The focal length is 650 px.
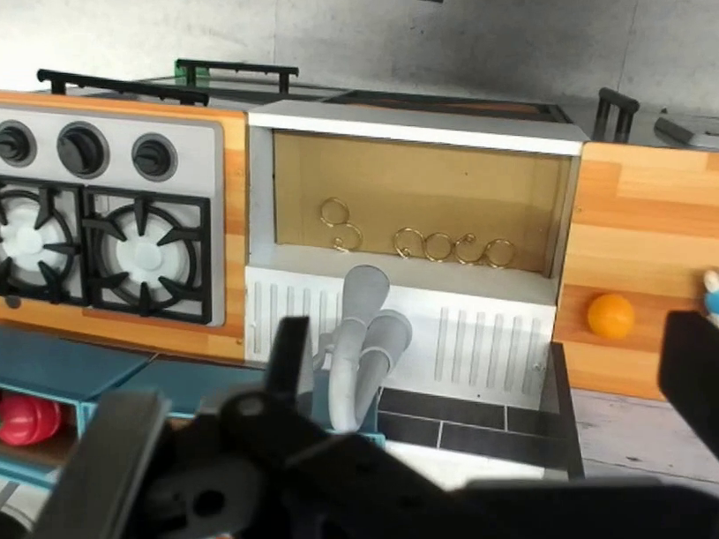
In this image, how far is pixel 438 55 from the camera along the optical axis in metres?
1.079

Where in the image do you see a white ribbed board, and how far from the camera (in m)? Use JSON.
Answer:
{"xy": [490, 346], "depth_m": 0.626}

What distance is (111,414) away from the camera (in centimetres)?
10.9

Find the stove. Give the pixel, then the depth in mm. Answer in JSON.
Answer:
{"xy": [93, 214], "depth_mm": 731}

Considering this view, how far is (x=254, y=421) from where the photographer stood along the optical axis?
4.31 inches

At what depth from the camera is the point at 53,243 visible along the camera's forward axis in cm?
74.7

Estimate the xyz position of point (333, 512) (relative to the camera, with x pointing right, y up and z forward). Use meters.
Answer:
(-0.003, -0.032, 0.085)

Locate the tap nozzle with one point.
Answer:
(349,346)

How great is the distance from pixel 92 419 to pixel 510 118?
2.439 ft

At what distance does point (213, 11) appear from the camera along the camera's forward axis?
45.47 inches

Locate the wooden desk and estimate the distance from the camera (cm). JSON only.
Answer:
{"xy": [700, 205], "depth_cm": 54.7}

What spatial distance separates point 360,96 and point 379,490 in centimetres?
99.4

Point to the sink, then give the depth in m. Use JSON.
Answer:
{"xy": [420, 170], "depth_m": 0.676}

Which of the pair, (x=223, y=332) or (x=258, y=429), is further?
(x=223, y=332)

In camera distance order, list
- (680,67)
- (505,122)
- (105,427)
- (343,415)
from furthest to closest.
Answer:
(680,67), (505,122), (343,415), (105,427)

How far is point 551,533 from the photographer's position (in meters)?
0.085

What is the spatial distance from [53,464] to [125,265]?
218 millimetres

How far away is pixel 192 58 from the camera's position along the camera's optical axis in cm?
119.1

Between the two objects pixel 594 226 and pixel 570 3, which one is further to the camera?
pixel 570 3

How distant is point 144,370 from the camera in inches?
27.25

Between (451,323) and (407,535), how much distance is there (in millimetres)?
557

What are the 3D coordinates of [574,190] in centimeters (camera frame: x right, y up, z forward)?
(19.2, 7.0, 57.0)
